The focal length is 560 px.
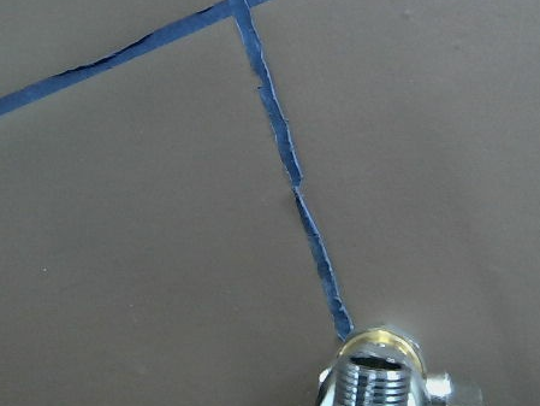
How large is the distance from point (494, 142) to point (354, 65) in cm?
8.1

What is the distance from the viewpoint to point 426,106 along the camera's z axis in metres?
0.273

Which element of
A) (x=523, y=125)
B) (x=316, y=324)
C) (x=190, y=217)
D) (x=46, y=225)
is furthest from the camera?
(x=46, y=225)

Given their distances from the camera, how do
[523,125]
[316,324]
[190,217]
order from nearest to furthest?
1. [523,125]
2. [316,324]
3. [190,217]

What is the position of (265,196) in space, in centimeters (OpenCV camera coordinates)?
(-0.2, -0.3, 29.5)

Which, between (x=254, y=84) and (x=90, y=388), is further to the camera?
(x=90, y=388)

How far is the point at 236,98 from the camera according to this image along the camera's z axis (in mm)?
301

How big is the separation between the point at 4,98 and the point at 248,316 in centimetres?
19.5

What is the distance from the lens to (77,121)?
32.6cm

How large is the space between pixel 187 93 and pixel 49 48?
91 mm

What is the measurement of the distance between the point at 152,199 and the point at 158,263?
1.39 inches

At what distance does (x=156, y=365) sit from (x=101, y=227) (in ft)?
0.271

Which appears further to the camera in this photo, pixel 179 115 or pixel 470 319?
pixel 179 115

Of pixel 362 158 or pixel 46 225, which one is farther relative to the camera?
pixel 46 225

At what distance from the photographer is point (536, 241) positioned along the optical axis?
0.846 feet

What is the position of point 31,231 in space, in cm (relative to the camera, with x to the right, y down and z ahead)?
(-13.7, 1.7, 33.3)

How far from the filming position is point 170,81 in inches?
12.26

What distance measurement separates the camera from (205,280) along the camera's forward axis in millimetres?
303

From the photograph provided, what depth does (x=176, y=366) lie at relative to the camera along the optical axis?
0.307 meters

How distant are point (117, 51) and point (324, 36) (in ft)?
0.391

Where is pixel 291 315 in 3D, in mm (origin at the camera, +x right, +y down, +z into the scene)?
(11, 58, 290)

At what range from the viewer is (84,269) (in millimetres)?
323

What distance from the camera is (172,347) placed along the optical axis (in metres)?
0.308
